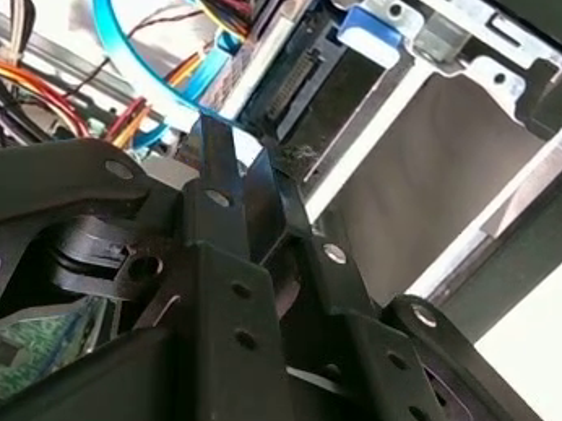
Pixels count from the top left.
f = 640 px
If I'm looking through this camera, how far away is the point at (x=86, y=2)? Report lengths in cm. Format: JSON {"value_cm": 32.1}
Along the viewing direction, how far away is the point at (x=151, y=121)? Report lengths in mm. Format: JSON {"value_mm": 287}
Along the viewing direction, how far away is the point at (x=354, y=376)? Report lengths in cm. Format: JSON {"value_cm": 9.3}
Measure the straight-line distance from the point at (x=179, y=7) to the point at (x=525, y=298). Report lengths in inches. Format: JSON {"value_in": 8.5}
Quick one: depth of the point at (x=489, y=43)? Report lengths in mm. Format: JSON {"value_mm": 171}
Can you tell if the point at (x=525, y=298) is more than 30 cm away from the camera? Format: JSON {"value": false}
